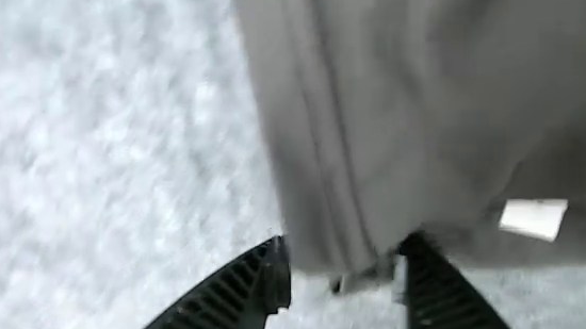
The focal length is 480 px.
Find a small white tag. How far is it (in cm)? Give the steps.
Position in the image: (535, 218)
Edges: (504, 208), (560, 222)
Span in pixels = √((560 - 504)² + (222 - 208)²) = 58 px
Physical span ≈ 1.5 cm
Distance from the camera = focal length × physical span / span in pixels = 480 × 1.5 / 58 = 12.4 cm
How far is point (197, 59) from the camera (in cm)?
11.8
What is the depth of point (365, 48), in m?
0.111
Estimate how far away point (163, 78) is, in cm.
12.0
